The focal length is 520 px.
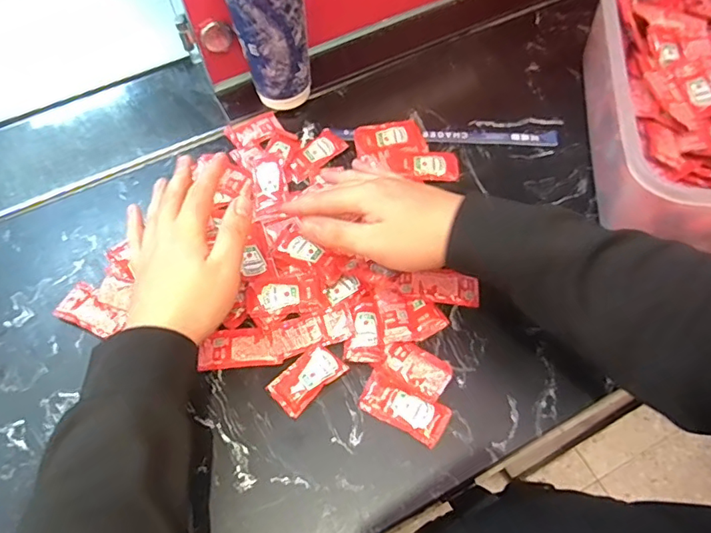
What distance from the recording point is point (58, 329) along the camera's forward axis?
19.60 inches

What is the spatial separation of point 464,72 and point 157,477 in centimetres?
55.5

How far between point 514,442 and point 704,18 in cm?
51.4

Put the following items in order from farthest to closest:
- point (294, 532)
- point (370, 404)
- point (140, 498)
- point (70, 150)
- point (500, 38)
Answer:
point (500, 38) > point (70, 150) > point (370, 404) > point (294, 532) > point (140, 498)

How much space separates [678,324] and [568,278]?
0.072m

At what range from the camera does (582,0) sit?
0.700 metres

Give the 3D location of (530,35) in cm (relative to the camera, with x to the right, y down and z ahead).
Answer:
(23.0, -30.3, 68.7)

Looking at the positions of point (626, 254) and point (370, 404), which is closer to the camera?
point (626, 254)

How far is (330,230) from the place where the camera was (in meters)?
0.423

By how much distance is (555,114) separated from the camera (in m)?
0.613

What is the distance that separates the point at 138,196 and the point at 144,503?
1.154 feet

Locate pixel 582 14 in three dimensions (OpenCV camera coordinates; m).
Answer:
(0.297, -0.329, 0.685)

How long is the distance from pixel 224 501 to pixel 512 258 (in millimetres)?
296

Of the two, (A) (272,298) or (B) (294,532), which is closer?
(B) (294,532)

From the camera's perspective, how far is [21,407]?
462mm

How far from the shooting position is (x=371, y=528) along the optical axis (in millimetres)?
405

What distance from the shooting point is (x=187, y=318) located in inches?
15.69

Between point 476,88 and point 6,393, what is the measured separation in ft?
1.936

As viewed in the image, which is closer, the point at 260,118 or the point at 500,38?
the point at 260,118

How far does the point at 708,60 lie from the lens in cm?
55.2

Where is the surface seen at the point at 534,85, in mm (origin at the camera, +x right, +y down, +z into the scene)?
(219, -221, 641)

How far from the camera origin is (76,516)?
0.292 metres

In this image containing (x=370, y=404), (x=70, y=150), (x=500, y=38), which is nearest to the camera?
(x=370, y=404)
